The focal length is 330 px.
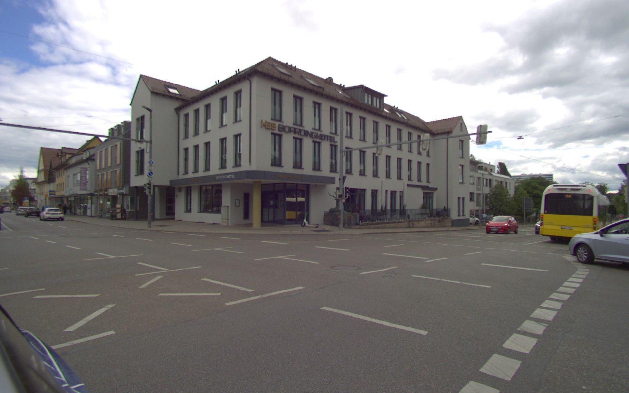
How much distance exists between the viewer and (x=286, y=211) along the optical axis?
2476cm

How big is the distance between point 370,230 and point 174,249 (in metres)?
18.5

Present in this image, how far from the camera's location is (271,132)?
23373mm

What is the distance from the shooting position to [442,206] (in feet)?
135

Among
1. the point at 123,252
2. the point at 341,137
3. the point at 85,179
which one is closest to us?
the point at 123,252

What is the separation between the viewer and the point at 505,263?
952 cm

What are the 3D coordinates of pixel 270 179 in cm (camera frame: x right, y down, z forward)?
(-261, -99, 2177)

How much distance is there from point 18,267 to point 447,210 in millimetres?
40413

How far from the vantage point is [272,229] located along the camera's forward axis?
2391 cm

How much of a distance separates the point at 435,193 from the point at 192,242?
31.4m

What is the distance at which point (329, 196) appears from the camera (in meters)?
27.7

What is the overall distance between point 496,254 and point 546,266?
299 cm

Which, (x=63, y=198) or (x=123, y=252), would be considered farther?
(x=63, y=198)

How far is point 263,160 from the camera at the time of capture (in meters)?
22.8

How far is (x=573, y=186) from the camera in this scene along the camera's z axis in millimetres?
17769

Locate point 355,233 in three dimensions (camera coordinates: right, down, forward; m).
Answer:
(3.34, 2.72, 23.98)

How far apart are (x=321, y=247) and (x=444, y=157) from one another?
32804mm

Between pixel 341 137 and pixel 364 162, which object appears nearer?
pixel 341 137

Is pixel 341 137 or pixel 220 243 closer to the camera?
pixel 220 243

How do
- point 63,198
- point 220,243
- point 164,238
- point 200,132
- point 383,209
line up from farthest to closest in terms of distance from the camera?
point 63,198 → point 383,209 → point 200,132 → point 164,238 → point 220,243

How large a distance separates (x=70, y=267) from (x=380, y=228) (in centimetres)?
2425

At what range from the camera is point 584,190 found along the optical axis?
17.3 m

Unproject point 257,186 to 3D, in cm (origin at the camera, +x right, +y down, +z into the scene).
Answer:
(-364, -62, 2275)
